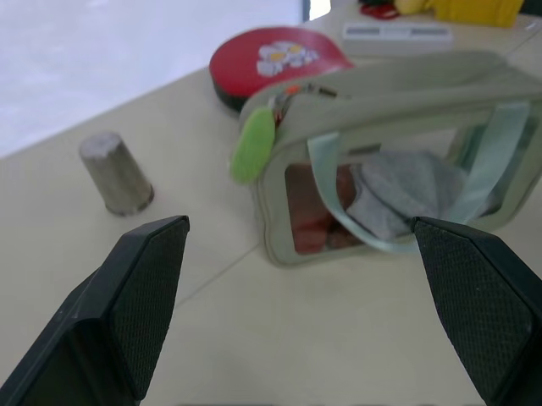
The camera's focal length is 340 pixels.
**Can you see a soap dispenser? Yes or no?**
No.

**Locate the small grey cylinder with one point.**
column 116, row 172

